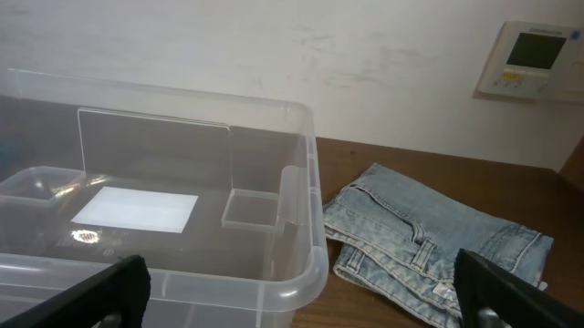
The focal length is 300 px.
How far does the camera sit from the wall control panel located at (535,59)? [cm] Approximately 54.3 centimetres.
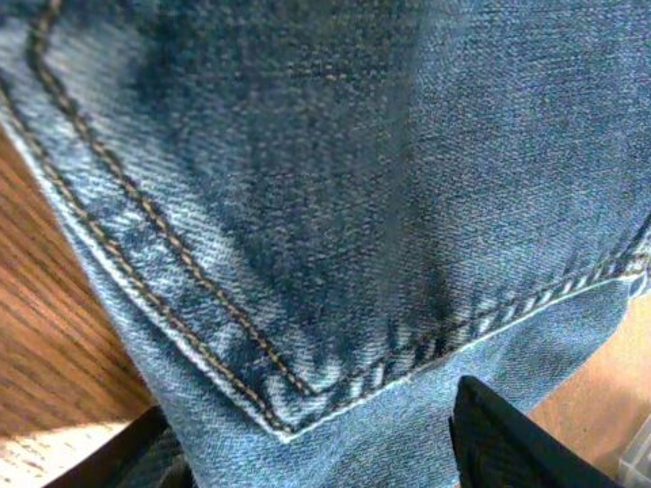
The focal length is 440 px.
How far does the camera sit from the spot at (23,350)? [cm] Approximately 7.4 centimetres.
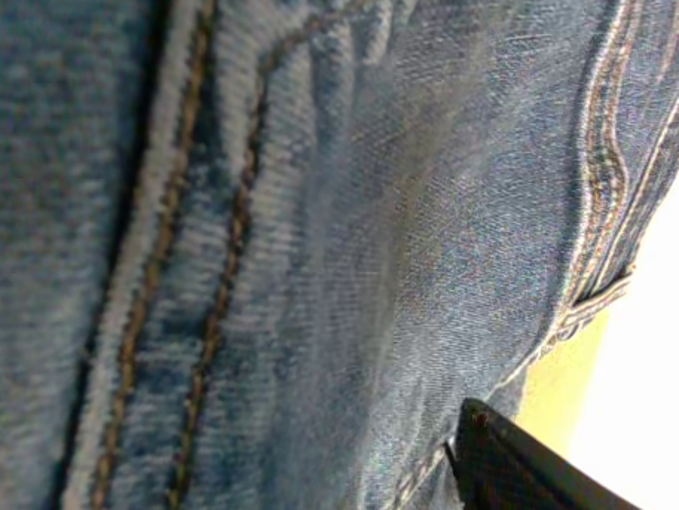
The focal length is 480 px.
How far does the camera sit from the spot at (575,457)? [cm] Approximately 63.8 centimetres.
